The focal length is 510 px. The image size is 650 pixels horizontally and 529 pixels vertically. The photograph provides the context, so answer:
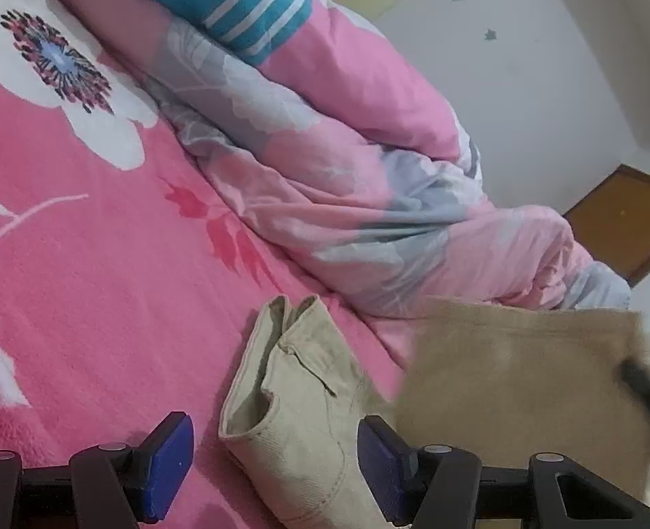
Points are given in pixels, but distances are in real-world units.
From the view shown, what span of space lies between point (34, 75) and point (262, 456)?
27.7cm

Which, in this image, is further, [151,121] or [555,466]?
[151,121]

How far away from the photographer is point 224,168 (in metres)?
0.471

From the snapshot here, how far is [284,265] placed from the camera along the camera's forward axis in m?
0.492

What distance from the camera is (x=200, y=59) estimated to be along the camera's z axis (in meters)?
0.439

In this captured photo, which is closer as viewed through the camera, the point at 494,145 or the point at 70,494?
the point at 70,494

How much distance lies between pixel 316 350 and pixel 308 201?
0.787 feet

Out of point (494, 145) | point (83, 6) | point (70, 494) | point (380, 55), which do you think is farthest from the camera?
point (494, 145)

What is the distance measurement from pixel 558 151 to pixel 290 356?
2907mm

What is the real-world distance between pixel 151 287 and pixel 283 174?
284mm

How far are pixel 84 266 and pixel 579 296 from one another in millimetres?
832

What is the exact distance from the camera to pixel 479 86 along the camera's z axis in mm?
2504

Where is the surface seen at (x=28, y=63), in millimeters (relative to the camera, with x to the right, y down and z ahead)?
(-194, -141, 284)

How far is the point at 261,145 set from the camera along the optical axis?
18.94 inches

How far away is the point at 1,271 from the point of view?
141mm

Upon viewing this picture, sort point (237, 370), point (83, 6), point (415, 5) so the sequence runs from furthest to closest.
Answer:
point (415, 5) → point (83, 6) → point (237, 370)

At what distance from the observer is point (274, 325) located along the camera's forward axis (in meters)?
0.312

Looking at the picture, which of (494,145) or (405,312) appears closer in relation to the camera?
(405,312)

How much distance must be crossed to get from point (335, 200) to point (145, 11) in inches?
10.33

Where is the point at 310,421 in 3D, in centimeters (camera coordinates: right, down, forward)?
(-0.5, 6.2, 19.7)

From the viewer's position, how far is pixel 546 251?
743mm

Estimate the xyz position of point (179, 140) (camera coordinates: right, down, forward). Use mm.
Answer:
(-136, -120, 465)

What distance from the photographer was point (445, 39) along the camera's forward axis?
237.9 cm
